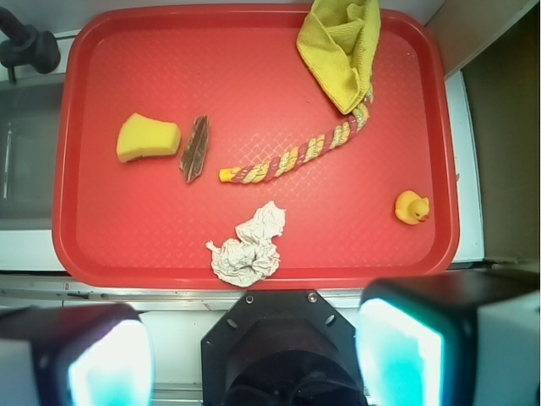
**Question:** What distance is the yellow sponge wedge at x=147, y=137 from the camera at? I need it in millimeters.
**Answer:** 275

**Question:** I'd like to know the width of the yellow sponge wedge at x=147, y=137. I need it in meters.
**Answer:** 0.039

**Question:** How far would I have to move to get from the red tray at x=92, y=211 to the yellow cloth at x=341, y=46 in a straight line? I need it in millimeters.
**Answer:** 322

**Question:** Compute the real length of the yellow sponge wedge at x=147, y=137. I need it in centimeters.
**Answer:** 6.1

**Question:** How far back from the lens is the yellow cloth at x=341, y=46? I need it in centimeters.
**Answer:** 29.9

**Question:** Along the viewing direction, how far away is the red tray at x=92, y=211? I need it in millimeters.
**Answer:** 288

